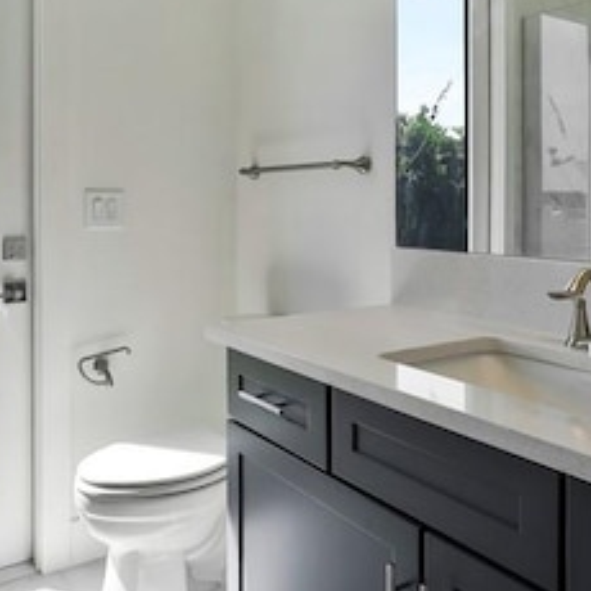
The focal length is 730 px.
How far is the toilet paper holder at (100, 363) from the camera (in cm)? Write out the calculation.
Edges: (76, 369), (130, 347)
Physical span ≈ 17.7 cm
Span in pixels = √((130 - 76)² + (369 - 347)²) = 58 px
Depth = focal length · physical span / span in pixels = 730 · 17.7 / 58 = 222.8 cm
